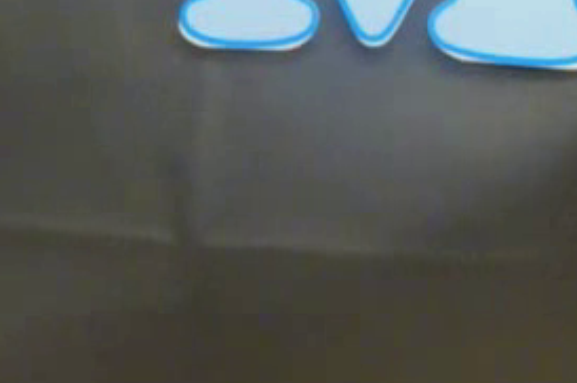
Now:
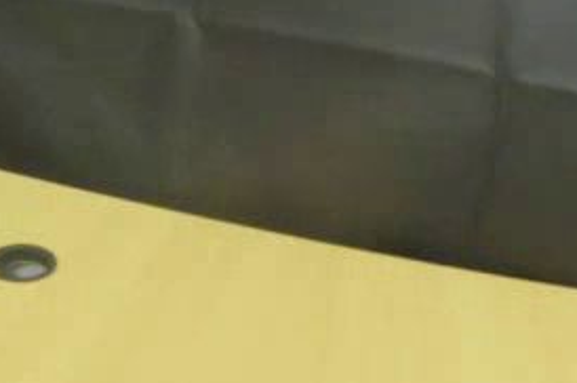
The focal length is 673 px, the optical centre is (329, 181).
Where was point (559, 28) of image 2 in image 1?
[243, 171]
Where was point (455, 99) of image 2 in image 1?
[143, 267]
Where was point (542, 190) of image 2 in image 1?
[263, 352]
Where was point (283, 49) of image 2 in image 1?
out of view
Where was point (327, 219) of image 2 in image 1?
out of view
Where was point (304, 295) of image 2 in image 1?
out of view
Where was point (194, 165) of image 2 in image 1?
out of view
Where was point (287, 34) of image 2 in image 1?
out of view
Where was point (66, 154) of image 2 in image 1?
out of view
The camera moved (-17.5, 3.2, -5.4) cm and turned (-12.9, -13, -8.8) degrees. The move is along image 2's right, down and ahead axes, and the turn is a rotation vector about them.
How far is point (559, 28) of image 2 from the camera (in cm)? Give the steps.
In image 1: (243, 171)
Lens distortion: too large to triangulate
Estimated depth ~ 69.2 cm
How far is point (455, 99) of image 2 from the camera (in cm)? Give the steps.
In image 1: (143, 267)
Lens distortion: too large to triangulate
Estimated depth ~ 73.1 cm
